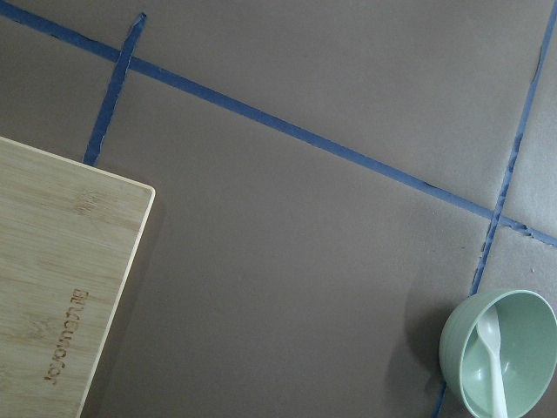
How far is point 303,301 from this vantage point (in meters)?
0.366

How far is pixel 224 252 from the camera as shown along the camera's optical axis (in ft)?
1.106

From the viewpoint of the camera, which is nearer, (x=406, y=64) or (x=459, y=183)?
(x=406, y=64)

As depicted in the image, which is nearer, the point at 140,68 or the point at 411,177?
the point at 140,68

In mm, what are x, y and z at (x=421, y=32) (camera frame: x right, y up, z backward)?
(138, 172, -390)

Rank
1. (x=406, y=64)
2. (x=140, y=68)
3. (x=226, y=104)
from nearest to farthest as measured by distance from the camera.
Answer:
(x=140, y=68) < (x=226, y=104) < (x=406, y=64)

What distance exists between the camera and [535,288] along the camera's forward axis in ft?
1.544

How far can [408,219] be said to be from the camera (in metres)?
0.399

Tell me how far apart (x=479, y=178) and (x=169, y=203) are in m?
0.320

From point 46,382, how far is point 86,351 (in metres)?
0.033

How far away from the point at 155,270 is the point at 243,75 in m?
0.172

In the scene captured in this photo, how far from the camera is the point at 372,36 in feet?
1.217

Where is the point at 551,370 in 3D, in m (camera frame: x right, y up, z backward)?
(0.279, -0.163, -0.412)

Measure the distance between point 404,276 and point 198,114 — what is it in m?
0.249

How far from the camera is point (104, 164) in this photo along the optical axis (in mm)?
301

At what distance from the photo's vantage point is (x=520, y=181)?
1.474ft

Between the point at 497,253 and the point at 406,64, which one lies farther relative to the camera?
the point at 497,253

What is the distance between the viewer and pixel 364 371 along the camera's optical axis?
0.394m

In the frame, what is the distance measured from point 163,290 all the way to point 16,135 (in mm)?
153

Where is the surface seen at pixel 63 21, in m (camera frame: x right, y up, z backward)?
(-0.152, 0.134, -0.284)

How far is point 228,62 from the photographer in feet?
1.071

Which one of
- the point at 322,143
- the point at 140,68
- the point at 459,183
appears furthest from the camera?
the point at 459,183

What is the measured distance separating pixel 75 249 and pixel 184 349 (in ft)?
0.385
